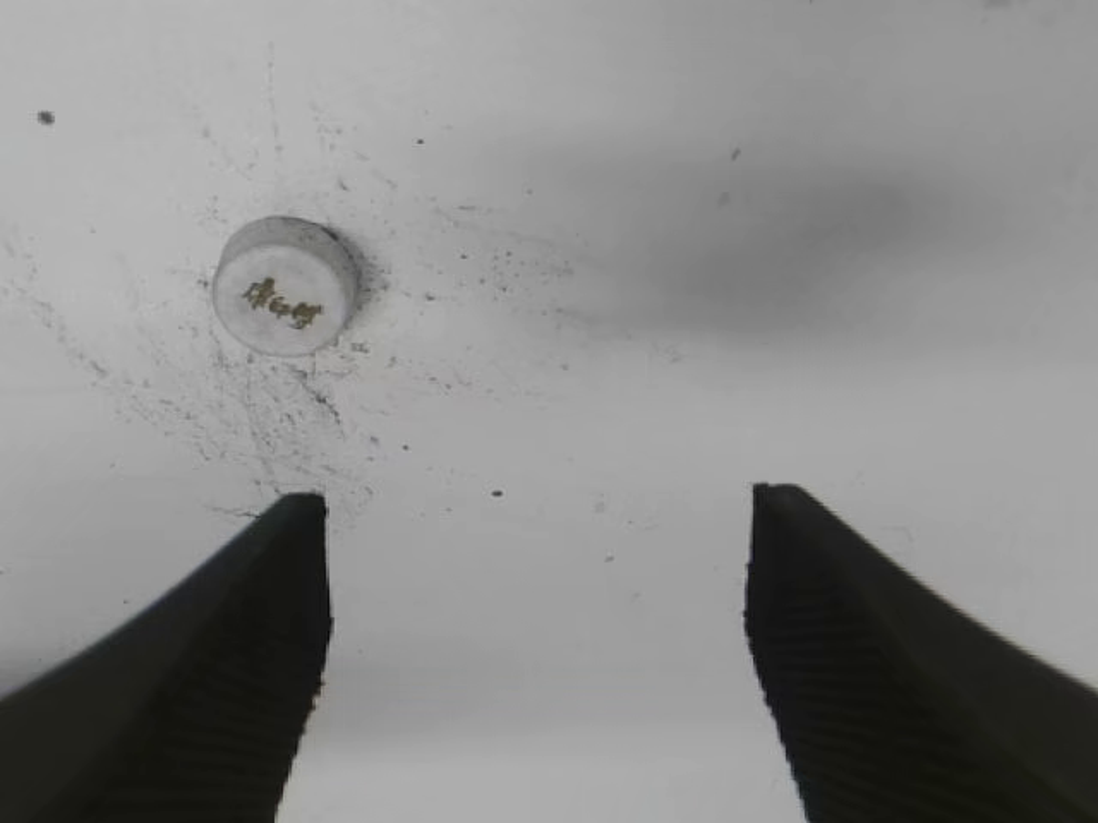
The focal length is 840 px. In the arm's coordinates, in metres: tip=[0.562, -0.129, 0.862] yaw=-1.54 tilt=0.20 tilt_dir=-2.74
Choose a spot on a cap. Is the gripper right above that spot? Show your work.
Cap: at (287, 292)
Where the gripper would land: (509, 271)
Gap right in the image ≈ -0.047 m
Gap up in the image ≈ 0.002 m
Image right, in the arm's axes = (cos(yaw), sin(yaw)) = (cos(-1.54), sin(-1.54)) = (0.031, -1.000)
Image up, in the arm's axes = (-sin(yaw), cos(yaw)) = (1.000, 0.031)
Move = gap right × image right + gap up × image up = -0.047 × (0.031, -1.000) + 0.002 × (1.000, 0.031) = (0.001, 0.047) m
Target = tip + move = (0.562, -0.129) + (0.001, 0.047) = (0.563, -0.082) m
Length of the move = √(0.001² + 0.047²) = 0.047 m
Lined up (within 0.02 m)? 0.047 ≥ 0.02, so no
